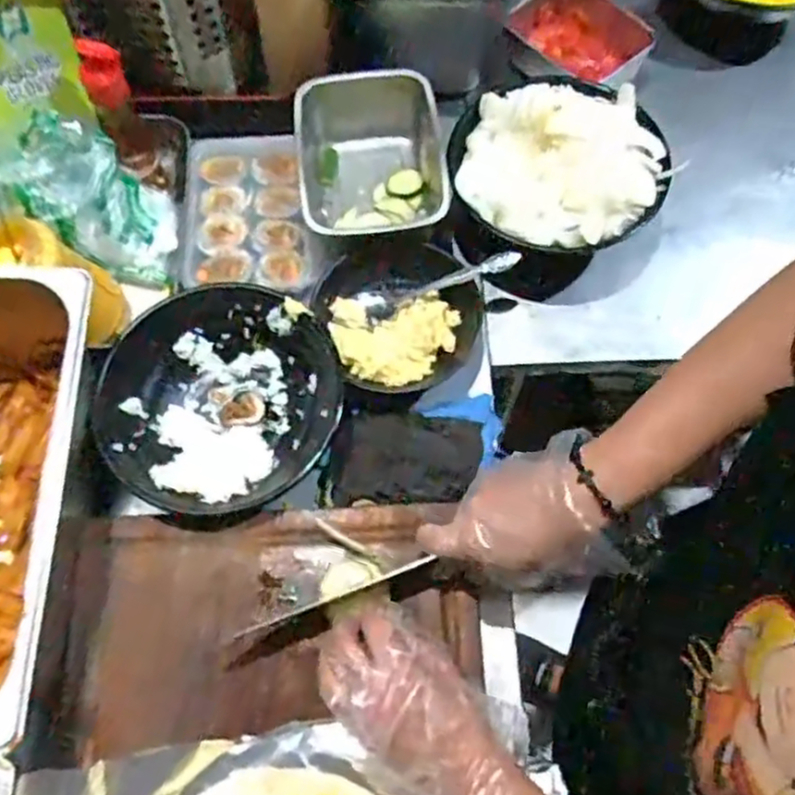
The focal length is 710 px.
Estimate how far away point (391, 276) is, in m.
0.61
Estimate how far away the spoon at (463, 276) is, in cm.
62.0
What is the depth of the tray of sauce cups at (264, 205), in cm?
68.6
